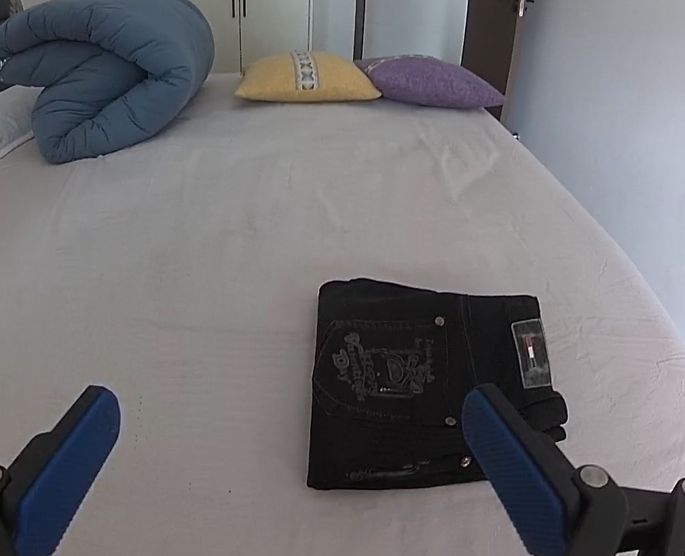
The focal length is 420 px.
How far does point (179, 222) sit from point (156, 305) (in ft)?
0.670

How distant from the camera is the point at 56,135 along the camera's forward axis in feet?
2.638

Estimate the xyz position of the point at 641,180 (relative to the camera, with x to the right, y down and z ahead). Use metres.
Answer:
(1.281, -0.378, 1.403)

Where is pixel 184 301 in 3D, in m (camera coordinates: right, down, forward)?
(-0.210, 0.033, 0.534)

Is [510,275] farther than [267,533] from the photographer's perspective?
Yes

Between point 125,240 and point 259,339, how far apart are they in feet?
1.023

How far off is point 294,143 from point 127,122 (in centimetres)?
41.2

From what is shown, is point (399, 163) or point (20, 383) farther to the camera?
point (399, 163)

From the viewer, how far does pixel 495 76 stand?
7.639 feet

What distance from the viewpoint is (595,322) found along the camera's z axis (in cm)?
54.1

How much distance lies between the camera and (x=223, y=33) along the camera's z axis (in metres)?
2.308

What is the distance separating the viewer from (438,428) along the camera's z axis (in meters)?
0.394

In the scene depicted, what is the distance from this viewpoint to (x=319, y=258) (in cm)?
62.7

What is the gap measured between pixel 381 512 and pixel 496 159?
846 millimetres

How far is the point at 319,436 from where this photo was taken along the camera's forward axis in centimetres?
38.5

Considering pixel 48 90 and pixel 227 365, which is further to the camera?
pixel 48 90

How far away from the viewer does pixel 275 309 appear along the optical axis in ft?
1.777
